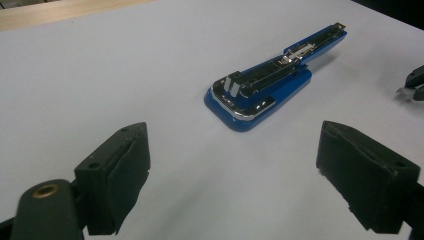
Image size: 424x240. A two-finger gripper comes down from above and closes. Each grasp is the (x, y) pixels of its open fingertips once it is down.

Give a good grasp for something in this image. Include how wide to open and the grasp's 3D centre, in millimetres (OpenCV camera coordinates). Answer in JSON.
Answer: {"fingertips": [[269, 60], [310, 90]], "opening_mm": 60, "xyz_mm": [90, -53, 253]}

